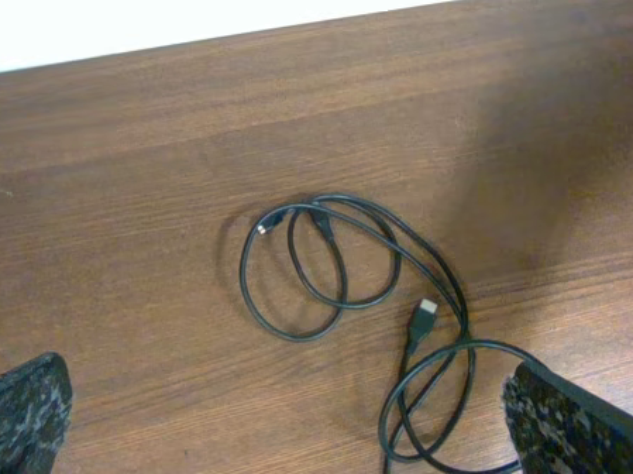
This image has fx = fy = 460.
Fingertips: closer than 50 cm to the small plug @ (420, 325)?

Yes

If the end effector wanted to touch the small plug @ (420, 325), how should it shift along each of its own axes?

Right: 11.3 cm, down: 19.9 cm, forward: 26.6 cm

